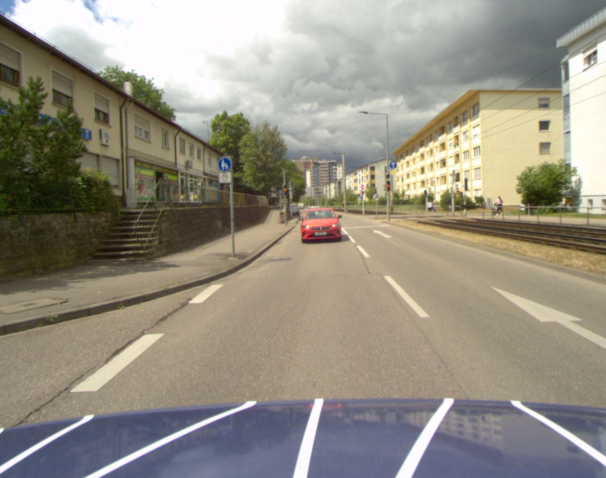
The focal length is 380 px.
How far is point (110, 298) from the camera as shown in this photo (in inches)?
277

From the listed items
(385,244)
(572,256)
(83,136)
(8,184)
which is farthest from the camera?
(385,244)

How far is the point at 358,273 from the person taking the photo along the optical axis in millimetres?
9398

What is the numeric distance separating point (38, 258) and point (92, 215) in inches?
101

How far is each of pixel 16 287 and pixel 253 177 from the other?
128 ft

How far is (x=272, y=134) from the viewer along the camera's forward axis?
1777 inches

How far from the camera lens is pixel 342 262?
37.0 feet

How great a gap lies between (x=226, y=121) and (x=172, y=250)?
42.7 meters

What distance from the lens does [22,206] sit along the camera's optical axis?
30.0 feet

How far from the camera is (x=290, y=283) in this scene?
8.65 metres

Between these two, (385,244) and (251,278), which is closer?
(251,278)

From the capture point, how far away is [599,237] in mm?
14317

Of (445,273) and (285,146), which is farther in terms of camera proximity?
(285,146)

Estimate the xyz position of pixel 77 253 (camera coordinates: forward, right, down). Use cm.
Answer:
(1054, -596, 34)

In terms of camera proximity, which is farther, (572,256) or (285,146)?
(285,146)

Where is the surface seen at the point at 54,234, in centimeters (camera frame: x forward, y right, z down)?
(979, -611, -14)

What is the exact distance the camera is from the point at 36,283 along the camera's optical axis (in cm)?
851

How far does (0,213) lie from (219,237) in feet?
38.7

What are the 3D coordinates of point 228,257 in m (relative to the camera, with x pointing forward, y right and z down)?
(12.47, -2.36, 0.56)

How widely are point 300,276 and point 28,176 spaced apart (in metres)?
7.16

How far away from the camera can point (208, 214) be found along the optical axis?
18571mm

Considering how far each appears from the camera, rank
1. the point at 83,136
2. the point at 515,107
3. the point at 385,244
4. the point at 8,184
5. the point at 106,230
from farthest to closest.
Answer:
the point at 515,107
the point at 385,244
the point at 106,230
the point at 83,136
the point at 8,184

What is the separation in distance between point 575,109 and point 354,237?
22499 millimetres
